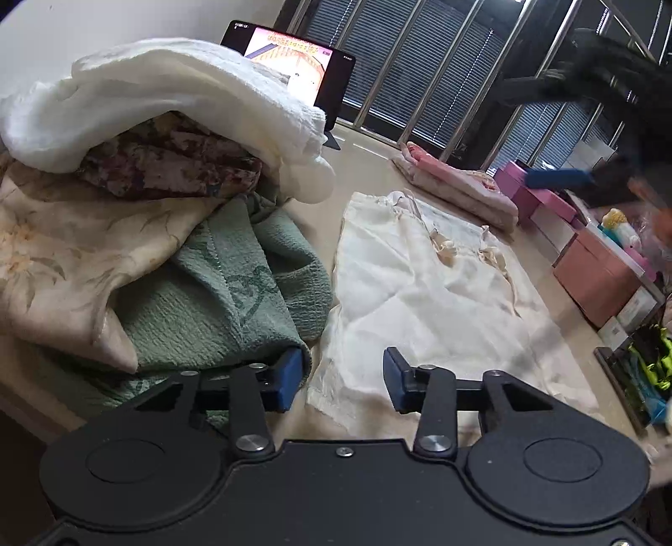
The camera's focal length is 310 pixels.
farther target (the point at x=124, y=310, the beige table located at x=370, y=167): The beige table located at x=370, y=167.
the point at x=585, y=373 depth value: 30.5 cm.
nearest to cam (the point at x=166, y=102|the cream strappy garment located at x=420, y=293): The point at x=166, y=102.
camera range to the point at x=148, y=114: 13.0 cm.
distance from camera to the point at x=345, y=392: 16.6 cm.
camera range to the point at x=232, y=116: 15.6 cm.
